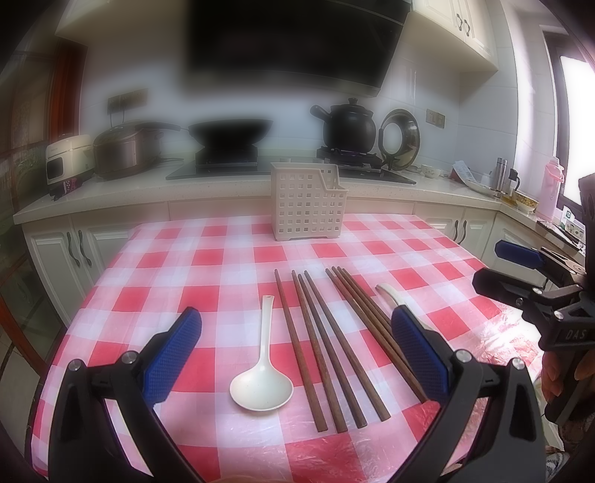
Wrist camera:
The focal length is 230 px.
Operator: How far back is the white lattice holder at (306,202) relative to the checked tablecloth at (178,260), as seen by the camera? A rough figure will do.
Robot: It's 0.07 meters deeper.
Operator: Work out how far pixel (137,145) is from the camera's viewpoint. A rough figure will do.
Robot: It's about 0.62 meters away.
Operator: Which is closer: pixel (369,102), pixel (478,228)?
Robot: Pixel (478,228), by the look of it.
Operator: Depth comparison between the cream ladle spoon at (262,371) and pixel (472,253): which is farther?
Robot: It would be pixel (472,253).
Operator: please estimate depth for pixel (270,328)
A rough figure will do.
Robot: It's 0.26 meters away.
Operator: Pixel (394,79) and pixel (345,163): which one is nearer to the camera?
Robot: The closer one is pixel (345,163).
